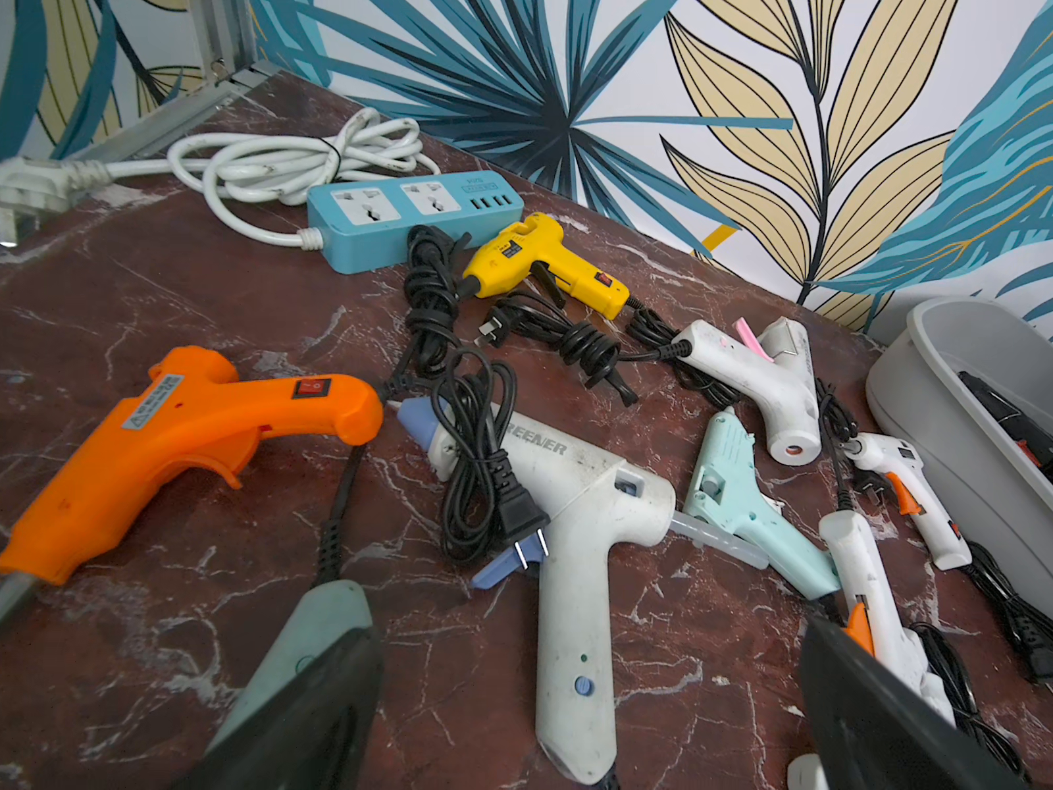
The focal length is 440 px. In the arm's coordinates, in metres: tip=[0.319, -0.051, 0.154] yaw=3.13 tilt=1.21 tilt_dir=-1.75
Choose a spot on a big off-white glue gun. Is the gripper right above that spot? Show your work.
Big off-white glue gun: at (607, 500)
Spot straight below the gripper: (453, 721)
Error right in the picture ≈ 0.057 m
Error up in the picture ≈ 0.094 m
Picture right, in the arm's axes = (cos(yaw), sin(yaw)) = (cos(3.13), sin(3.13)) = (-1.000, 0.012)
Picture up, in the arm's axes = (-sin(yaw), cos(yaw)) = (-0.012, -1.000)
Move = error right × picture right + error up × picture up = 0.057 × (-1.000, 0.012) + 0.094 × (-0.012, -1.000) = (-0.058, -0.093) m
Goal = tip + move = (0.319, -0.051) + (-0.058, -0.093) = (0.261, -0.144) m
Length of the move = √((-0.058)² + (-0.093)²) = 0.110 m
Lined up (within 0.02 m)? 0.110 ≥ 0.02, so no
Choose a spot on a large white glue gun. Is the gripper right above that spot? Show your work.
Large white glue gun: at (769, 371)
Spot straight below the gripper: (453, 721)
Error right in the picture ≈ 0.200 m
Error up in the picture ≈ 0.225 m
Picture right, in the arm's axes = (cos(yaw), sin(yaw)) = (cos(3.13), sin(3.13)) = (-1.000, 0.012)
Picture up, in the arm's axes = (-sin(yaw), cos(yaw)) = (-0.012, -1.000)
Move = error right × picture right + error up × picture up = 0.200 × (-1.000, 0.012) + 0.225 × (-0.012, -1.000) = (-0.203, -0.223) m
Goal = tip + move = (0.319, -0.051) + (-0.203, -0.223) = (0.116, -0.274) m
Length of the move = √((-0.203)² + (-0.223)²) = 0.302 m
Lined up (within 0.02 m)? 0.302 ≥ 0.02, so no
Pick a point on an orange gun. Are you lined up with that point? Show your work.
Orange gun: at (199, 421)
Spot straight below the gripper: (453, 721)
Error right in the picture ≈ -0.136 m
Error up in the picture ≈ 0.094 m
Picture right, in the arm's axes = (cos(yaw), sin(yaw)) = (cos(3.13), sin(3.13)) = (-1.000, 0.012)
Picture up, in the arm's axes = (-sin(yaw), cos(yaw)) = (-0.012, -1.000)
Move = error right × picture right + error up × picture up = -0.136 × (-1.000, 0.012) + 0.094 × (-0.012, -1.000) = (0.135, -0.096) m
Goal = tip + move = (0.319, -0.051) + (0.135, -0.096) = (0.454, -0.147) m
Length of the move = √(0.135² + (-0.096)²) = 0.166 m
Lined up (within 0.02 m)? 0.166 ≥ 0.02, so no
